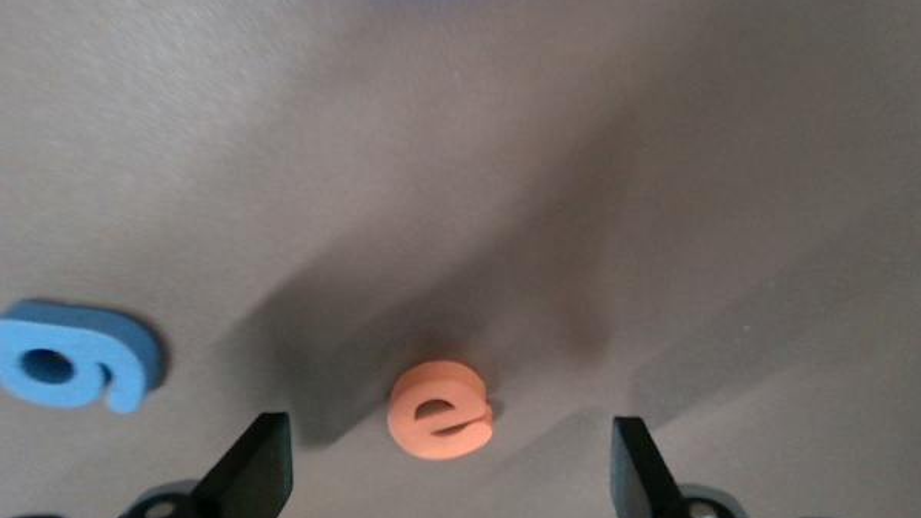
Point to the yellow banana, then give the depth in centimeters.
not in view
